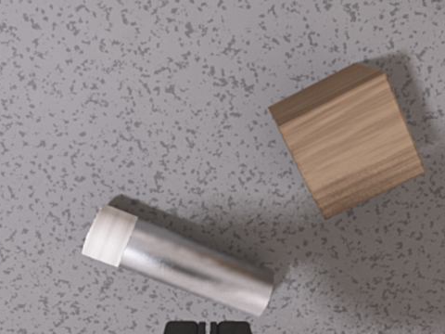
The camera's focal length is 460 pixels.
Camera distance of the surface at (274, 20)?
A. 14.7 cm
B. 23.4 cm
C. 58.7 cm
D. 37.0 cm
A. 14.7 cm
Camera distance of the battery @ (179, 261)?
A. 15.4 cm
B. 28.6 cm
A. 15.4 cm
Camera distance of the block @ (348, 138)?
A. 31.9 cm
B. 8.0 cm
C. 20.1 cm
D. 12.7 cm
D. 12.7 cm
